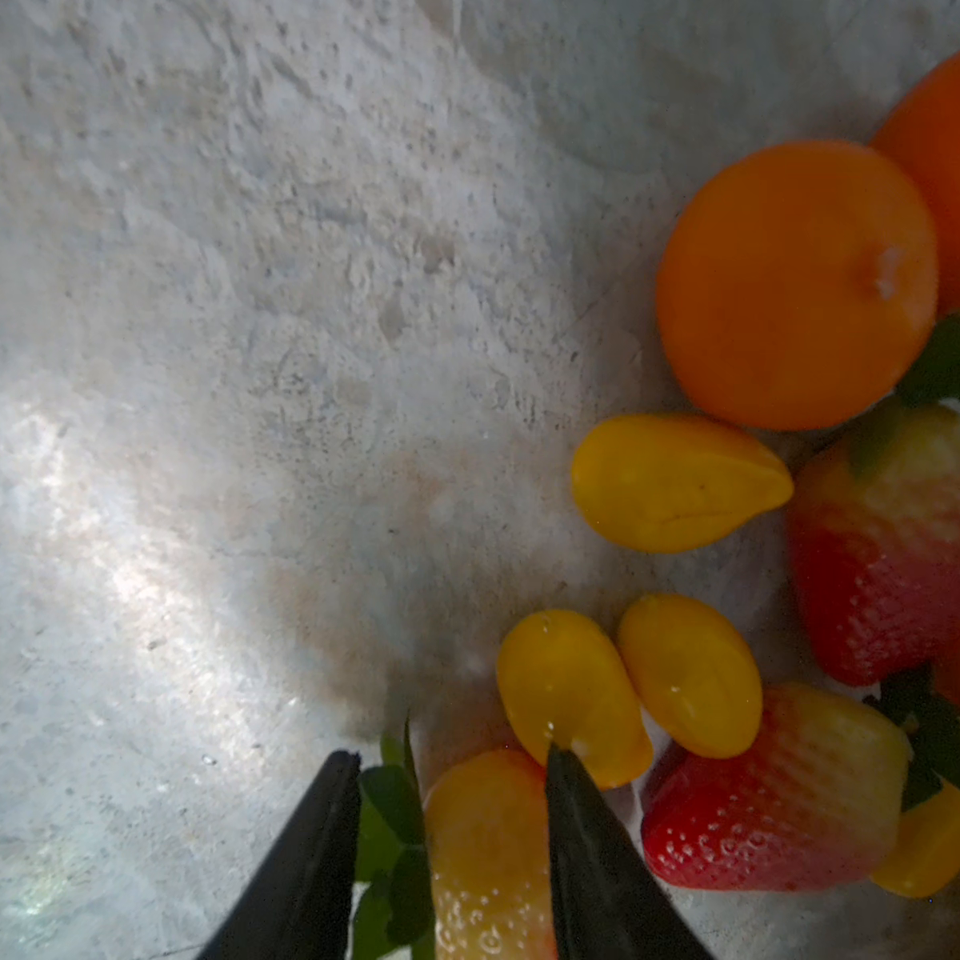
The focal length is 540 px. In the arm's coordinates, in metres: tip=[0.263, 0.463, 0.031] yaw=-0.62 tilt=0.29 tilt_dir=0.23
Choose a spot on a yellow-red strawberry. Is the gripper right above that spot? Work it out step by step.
Yellow-red strawberry: at (481, 857)
Spot straight below the gripper: (421, 698)
Error right in the image ≈ 0.007 m
Error up in the image ≈ -0.016 m
Image right, in the arm's axes = (cos(yaw), sin(yaw)) = (cos(-0.62), sin(-0.62)) = (0.814, -0.581)
Image up, in the arm's axes = (-sin(yaw), cos(yaw)) = (0.581, 0.814)
Move = error right * image right + error up * image up = 0.007 * (0.814, -0.581) + (-0.016) * (0.581, 0.814) = (-0.004, -0.017) m
New position = tip + move = (0.263, 0.463) + (-0.004, -0.017) = (0.259, 0.446) m
Distance to move = sqrt((-0.004)^2 + (-0.017)^2) = 0.017 m
Lined up (within 0.02 m)? 0.017 < 0.02, so yes
